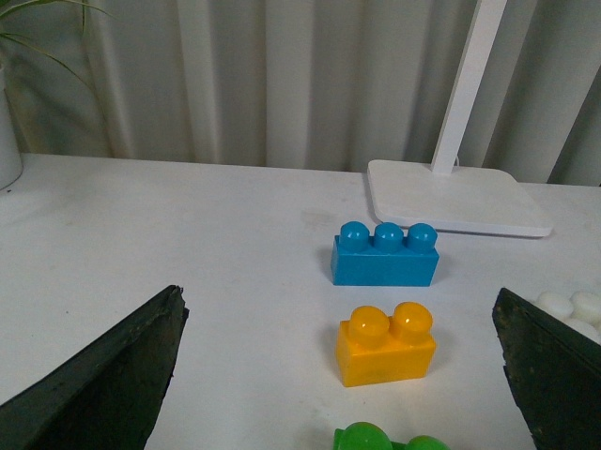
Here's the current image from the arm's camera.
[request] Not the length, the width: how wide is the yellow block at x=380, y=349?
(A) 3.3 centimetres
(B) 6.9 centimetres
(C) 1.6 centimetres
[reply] B
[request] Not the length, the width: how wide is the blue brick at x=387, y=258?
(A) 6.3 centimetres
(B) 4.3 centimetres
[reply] A
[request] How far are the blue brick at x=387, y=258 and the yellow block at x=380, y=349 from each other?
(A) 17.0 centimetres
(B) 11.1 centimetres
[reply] B
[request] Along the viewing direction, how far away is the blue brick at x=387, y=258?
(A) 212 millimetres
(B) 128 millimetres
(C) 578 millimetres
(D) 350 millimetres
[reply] D
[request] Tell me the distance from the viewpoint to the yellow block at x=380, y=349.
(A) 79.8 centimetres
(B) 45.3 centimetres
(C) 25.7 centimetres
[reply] C
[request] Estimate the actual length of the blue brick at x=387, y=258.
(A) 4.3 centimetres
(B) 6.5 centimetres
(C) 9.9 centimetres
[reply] C
